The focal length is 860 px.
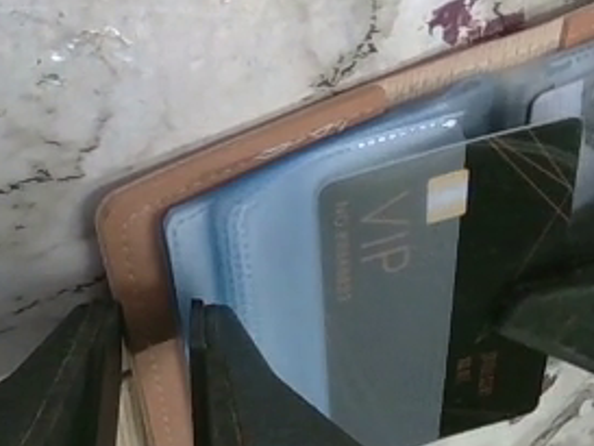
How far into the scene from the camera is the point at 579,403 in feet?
0.92

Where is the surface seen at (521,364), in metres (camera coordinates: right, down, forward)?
(0.053, 0.034, 0.214)

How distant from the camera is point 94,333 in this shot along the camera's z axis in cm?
12.8

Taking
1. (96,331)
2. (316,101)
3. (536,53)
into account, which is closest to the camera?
(96,331)

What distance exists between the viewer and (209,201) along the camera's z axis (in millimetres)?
144

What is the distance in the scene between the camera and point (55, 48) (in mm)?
120

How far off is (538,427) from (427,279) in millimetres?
114

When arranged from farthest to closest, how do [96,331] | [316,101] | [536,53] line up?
[536,53], [316,101], [96,331]

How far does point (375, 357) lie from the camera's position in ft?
0.62

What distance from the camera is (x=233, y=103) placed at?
14.3cm

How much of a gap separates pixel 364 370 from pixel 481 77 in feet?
0.22

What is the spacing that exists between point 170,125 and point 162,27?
17 mm

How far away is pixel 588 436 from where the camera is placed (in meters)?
0.30

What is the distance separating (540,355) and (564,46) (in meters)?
0.08

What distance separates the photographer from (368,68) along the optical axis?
157 millimetres

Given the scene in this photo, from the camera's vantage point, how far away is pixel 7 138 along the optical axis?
12.2 cm

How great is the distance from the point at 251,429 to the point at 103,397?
52 millimetres

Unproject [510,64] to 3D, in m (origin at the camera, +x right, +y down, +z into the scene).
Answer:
(0.041, -0.031, 0.172)

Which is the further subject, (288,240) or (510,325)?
(510,325)

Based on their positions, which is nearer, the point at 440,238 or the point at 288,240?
the point at 288,240

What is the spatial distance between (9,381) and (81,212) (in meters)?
0.04

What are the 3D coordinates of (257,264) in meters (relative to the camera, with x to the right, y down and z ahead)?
(-0.007, 0.008, 0.156)

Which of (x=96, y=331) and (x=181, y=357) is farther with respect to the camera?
(x=181, y=357)
